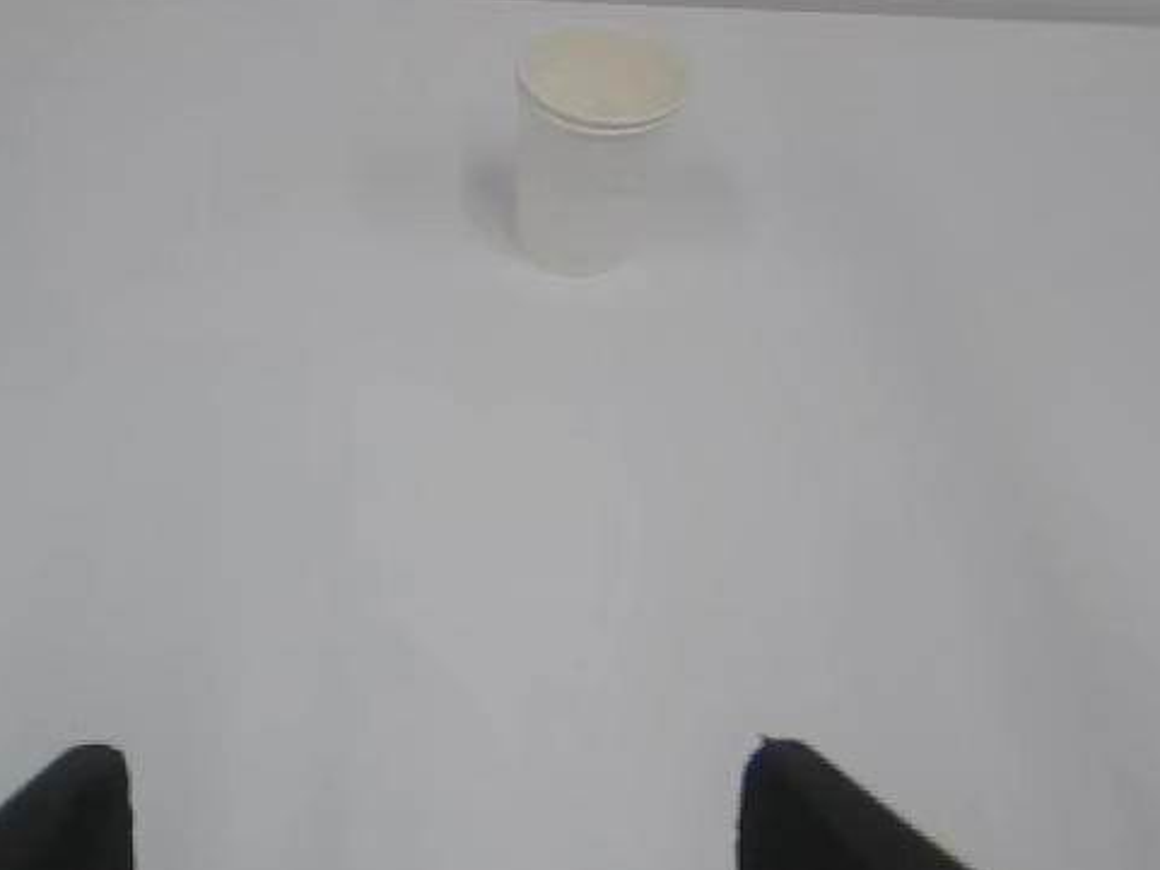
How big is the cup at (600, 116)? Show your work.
Real span ≈ 10.2 cm
Edges: (600, 30), (600, 271)
Span in pixels = 271 − 30 = 241 px
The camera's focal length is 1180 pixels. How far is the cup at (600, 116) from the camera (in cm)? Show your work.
Depth = focal length × real span / span in pixels = 1180 × 10.2 / 241 = 49.9 cm
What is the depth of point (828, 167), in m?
0.606
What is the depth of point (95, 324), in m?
0.506
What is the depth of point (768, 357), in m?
0.517
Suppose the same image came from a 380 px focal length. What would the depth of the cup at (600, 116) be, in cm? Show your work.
Depth = focal length × real span / span in pixels = 380 × 10.2 / 241 = 16.1 cm
